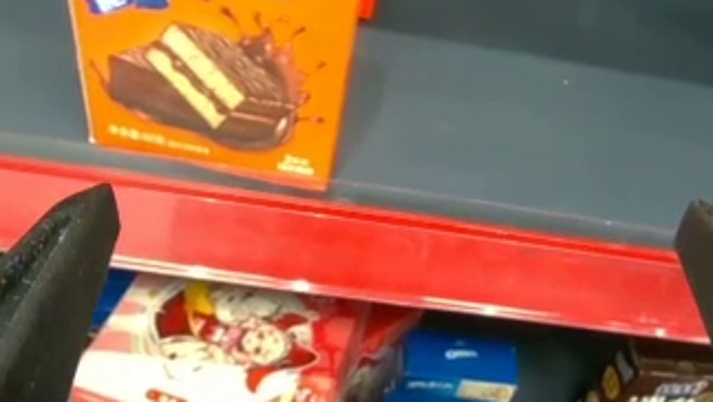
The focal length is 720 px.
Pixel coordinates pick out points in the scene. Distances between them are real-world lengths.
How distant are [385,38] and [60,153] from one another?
0.579 ft

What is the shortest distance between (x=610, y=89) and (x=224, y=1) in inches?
8.93

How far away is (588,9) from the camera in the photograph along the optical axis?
1.455 feet

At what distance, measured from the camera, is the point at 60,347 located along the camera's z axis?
0.328 feet

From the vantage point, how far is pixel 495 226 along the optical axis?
307mm

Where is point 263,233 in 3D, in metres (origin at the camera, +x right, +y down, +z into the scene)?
(-0.039, 0.014, 0.302)

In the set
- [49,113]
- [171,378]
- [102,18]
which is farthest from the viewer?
[171,378]

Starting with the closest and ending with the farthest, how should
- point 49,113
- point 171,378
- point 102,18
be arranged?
point 102,18 → point 49,113 → point 171,378

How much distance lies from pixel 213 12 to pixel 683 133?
247mm

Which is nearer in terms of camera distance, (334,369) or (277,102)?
(277,102)

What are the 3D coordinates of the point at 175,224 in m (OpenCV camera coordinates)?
(-0.076, 0.010, 0.300)

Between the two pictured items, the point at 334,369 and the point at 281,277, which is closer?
the point at 281,277

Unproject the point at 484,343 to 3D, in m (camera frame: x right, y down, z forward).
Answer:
(0.105, 0.117, 0.588)

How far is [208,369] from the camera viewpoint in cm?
43.3

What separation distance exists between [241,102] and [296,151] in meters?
0.029

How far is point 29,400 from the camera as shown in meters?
0.089

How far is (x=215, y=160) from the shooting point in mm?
295

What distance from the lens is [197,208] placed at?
296 millimetres

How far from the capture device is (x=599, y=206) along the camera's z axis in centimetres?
32.0

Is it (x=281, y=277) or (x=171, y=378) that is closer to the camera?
(x=281, y=277)

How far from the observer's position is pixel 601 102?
0.377 m

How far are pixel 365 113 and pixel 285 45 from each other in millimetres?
88

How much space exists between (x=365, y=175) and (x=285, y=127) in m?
0.045
